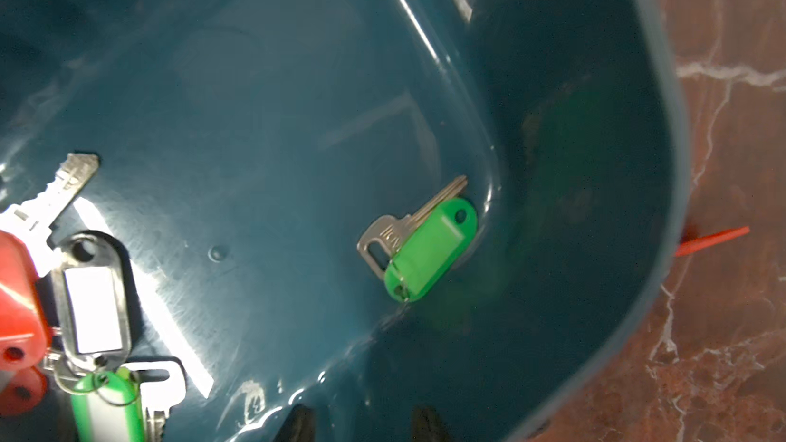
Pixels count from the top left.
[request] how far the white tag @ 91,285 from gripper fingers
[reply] The fingertips are 10.4 centimetres from the white tag @ 91,285.
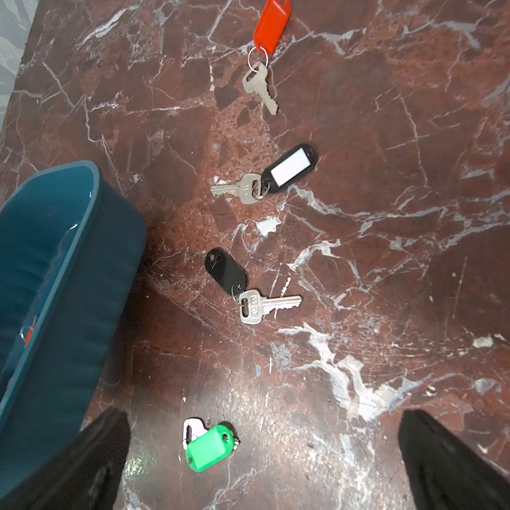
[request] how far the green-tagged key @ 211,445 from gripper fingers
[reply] The fingertips are 16.4 centimetres from the green-tagged key @ 211,445.
